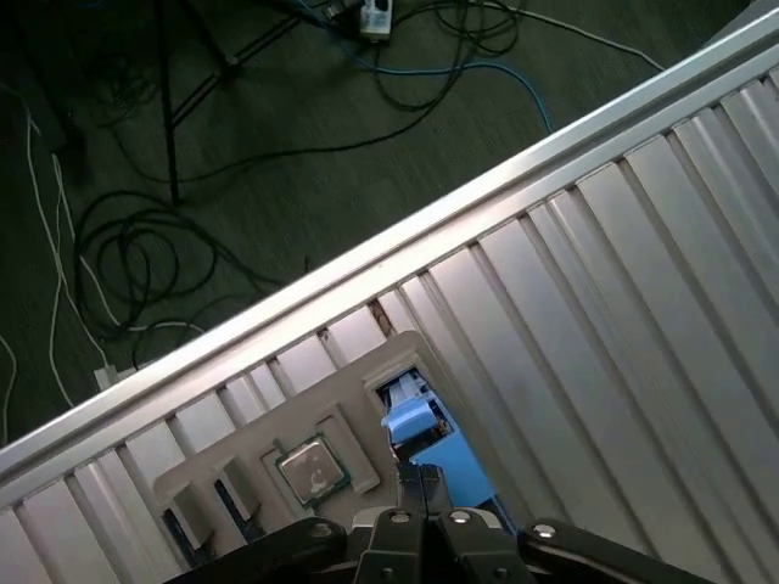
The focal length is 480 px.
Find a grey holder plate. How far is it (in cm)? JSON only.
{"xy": [353, 402], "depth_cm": 32.2}
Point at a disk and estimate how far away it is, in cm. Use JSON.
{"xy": [427, 444], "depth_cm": 17.2}
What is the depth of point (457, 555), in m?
0.097
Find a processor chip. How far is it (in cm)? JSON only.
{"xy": [309, 467], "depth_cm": 30.8}
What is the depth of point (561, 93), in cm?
118.6
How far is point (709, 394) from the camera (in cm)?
33.0
